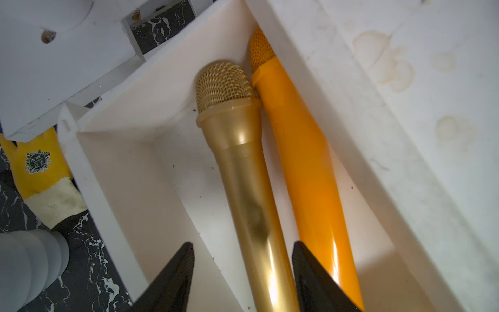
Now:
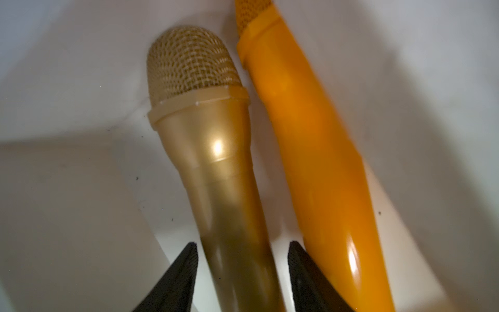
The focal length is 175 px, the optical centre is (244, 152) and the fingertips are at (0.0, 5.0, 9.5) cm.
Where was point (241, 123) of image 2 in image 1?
[256, 121]
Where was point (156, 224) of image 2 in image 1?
[187, 200]
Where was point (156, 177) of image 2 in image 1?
[188, 165]
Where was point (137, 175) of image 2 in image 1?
[173, 164]
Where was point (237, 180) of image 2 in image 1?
[253, 158]
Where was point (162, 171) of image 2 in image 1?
[192, 160]
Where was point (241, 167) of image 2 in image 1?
[255, 150]
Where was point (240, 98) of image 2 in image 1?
[256, 105]
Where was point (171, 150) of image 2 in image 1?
[210, 138]
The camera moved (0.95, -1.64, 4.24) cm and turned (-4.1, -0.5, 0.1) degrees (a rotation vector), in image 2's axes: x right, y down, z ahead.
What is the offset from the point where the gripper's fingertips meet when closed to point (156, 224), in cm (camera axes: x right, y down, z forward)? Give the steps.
In image 1: (187, 200)
Lens distortion: small
Corrected for the turn = (187, 200) rotated by (4.1, 0.5, -0.1) degrees = (190, 187)
Shift in y = 187 - 224 = -37 px
Pixels from centre = 187 - 152 = 35 px
Depth = (focal length × move down - pixels from centre × move ahead) / shift = (175 × (-1.64) - 35 × 4.24) / (-37) = (-287 - 148.4) / (-37) = -435.4 / (-37) = 11.8 cm
Right of the camera ≈ -5.9 cm
Down from the camera ≈ 4.5 cm
From the fingertips = (right, down, depth) - fingertips = (-5.9, 4.5, 11.8) - (0.0, 5.0, 9.5) = (-5.9, -0.5, 2.3) cm
Between the fingers? no
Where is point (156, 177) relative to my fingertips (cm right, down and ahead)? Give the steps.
In image 1: (188, 165)
Lens distortion: small
Corrected for the turn = (188, 165) rotated by (4.1, 0.5, -0.1) degrees = (190, 153)
Shift in x = 190 - 156 = 34 px
Pixels from centre = 190 - 244 = -54 px
Depth = (focal length × move right - pixels from centre × move ahead) / shift = (175 × 0.95 - (-54) × 4.24) / 34 = (166.25 - (-228.96)) / 34 = 395.21 / 34 = 11.6 cm
Right of the camera ≈ -5.8 cm
Down from the camera ≈ 1.5 cm
From the fingertips = (right, down, depth) - fingertips = (-5.8, 1.5, 11.6) - (0.0, 5.0, 9.5) = (-5.8, -3.5, 2.1) cm
Between the fingers? no
